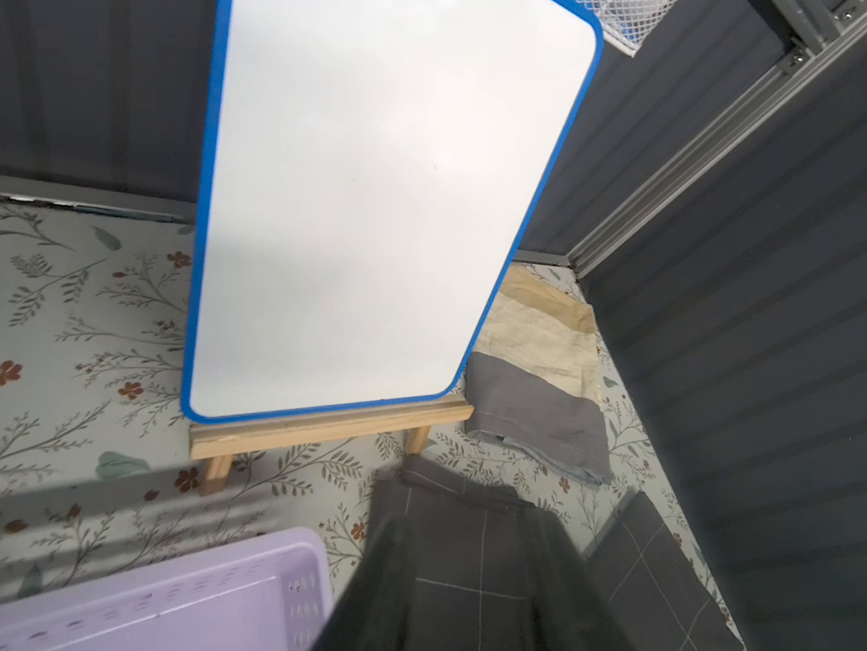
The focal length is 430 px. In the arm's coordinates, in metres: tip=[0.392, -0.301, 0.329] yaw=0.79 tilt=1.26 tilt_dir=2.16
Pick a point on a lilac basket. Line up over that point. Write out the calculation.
Lilac basket: at (231, 606)
Spot straight below the gripper: (228, 646)
Gap right in the picture ≈ -0.005 m
Gap up in the picture ≈ 0.021 m
Picture right, in the arm's axes = (cos(yaw), sin(yaw)) = (cos(0.79), sin(0.79)) = (0.704, 0.710)
Picture up, in the arm's axes = (-sin(yaw), cos(yaw)) = (-0.710, 0.704)
Move = gap right × picture right + gap up × picture up = -0.005 × (0.704, 0.710) + 0.021 × (-0.710, 0.704) = (-0.018, 0.011) m
Goal = tip + move = (0.392, -0.301) + (-0.018, 0.011) = (0.374, -0.290) m
Length of the move = √((-0.018)² + 0.011²) = 0.021 m
Lined up before the move (within 0.02 m)? 0.021 ≥ 0.02, so no
